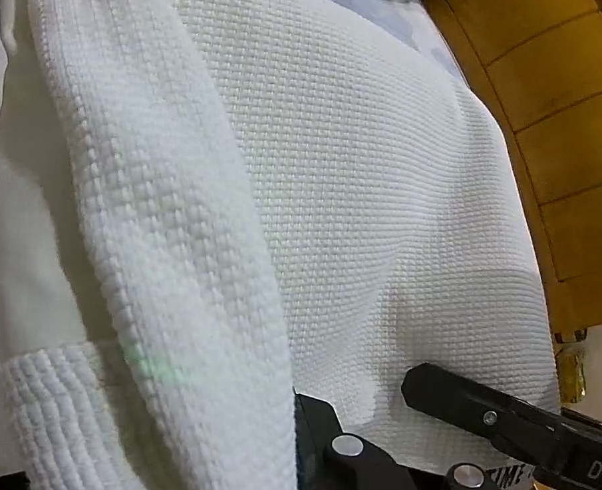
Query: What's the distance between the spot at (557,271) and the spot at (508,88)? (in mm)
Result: 440
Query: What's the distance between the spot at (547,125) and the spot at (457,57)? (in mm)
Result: 294
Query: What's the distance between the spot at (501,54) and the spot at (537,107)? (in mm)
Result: 157
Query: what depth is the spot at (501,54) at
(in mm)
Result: 849
